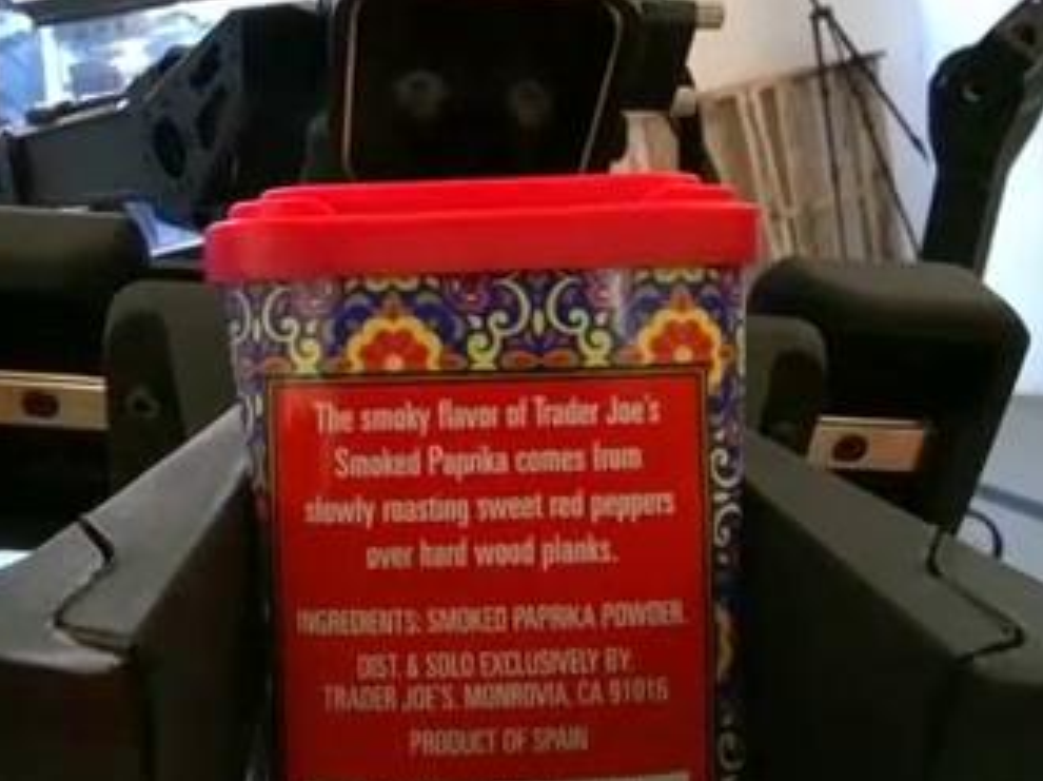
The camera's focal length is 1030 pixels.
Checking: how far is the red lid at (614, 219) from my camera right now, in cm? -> 8.1 centimeters.
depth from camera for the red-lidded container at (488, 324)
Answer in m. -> Estimated at 0.081 meters.
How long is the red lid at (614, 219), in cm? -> About 4.4 centimeters.
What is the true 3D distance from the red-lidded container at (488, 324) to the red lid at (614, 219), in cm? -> They're about 1.3 centimeters apart.
